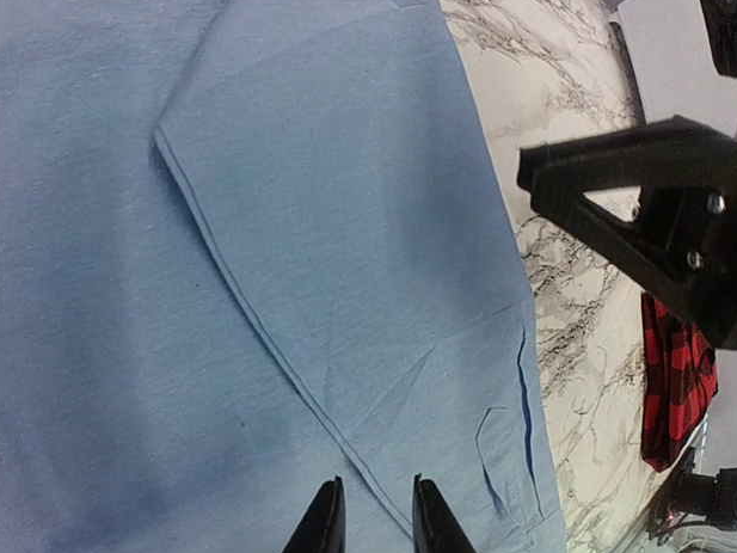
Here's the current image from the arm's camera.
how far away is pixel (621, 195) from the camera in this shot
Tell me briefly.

The photo places pixel (621, 195) at a depth of 35 cm.

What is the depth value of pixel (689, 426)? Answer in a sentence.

As far as I can tell, pixel (689, 426) is 33 cm from the camera.

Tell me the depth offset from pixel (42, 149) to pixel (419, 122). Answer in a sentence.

The distance from the camera to pixel (419, 122) minus the distance to pixel (42, 149) comes out to 9 cm.

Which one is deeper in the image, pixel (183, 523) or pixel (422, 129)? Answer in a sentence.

Ranking pixel (422, 129) and pixel (183, 523) by depth, the farther comes out as pixel (422, 129).

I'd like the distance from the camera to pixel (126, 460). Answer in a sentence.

Relative to the camera, pixel (126, 460) sits at a depth of 12 cm.

